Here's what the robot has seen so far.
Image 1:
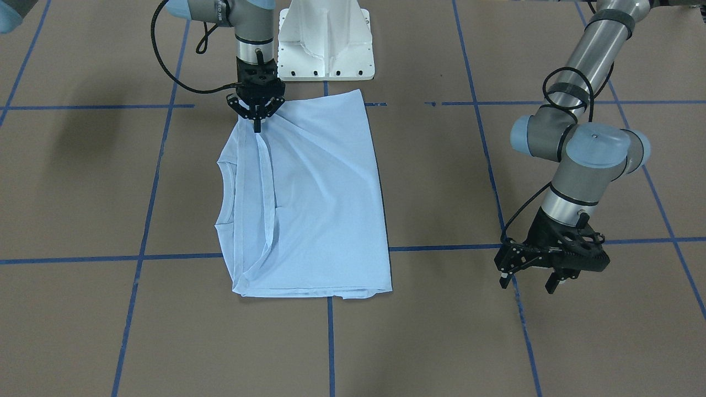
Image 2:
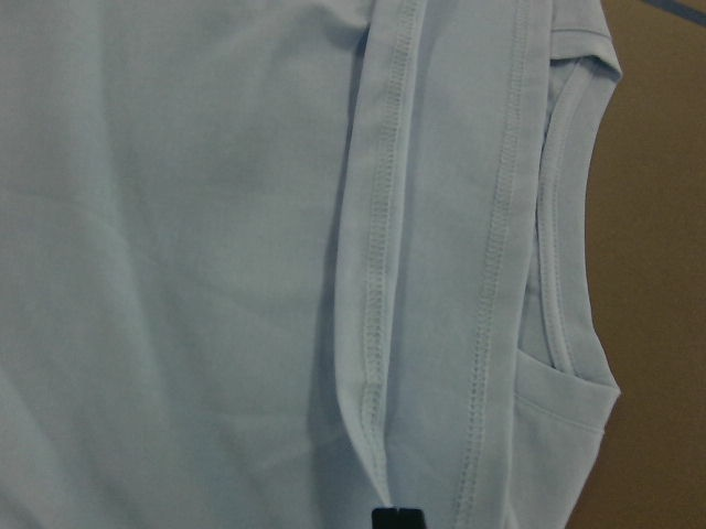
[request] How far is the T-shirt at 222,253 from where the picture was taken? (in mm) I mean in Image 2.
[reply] 193 millimeters
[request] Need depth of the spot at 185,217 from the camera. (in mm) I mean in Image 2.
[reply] 194 millimeters
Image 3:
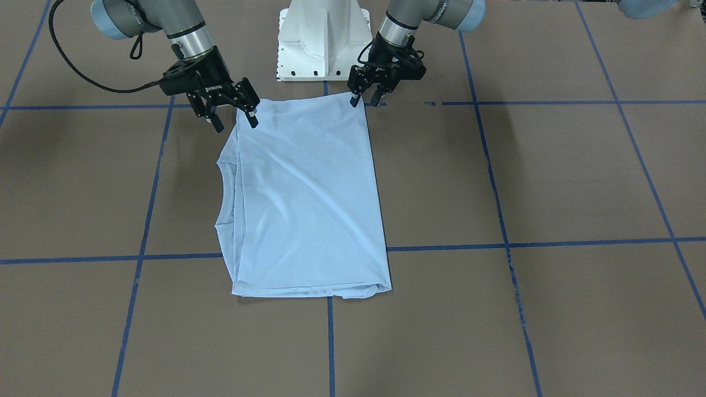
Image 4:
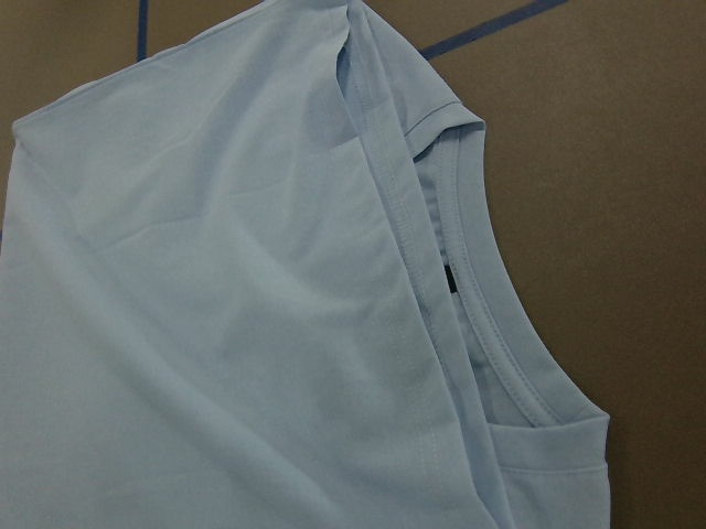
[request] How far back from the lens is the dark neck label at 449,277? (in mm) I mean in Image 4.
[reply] 257 millimeters
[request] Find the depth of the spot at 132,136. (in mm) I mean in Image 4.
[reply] 395 millimeters
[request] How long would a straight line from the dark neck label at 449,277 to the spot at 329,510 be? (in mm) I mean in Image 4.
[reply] 125 millimeters
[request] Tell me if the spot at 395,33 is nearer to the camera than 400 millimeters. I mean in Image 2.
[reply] Yes
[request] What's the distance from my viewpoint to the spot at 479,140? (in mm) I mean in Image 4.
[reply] 278 millimeters
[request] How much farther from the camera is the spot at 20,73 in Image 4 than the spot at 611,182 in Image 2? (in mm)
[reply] 260 millimeters
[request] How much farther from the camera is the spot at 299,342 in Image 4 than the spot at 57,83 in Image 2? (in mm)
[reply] 78 millimeters
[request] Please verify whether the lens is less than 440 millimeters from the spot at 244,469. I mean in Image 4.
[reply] Yes
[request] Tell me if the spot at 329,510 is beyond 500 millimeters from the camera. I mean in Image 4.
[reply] No
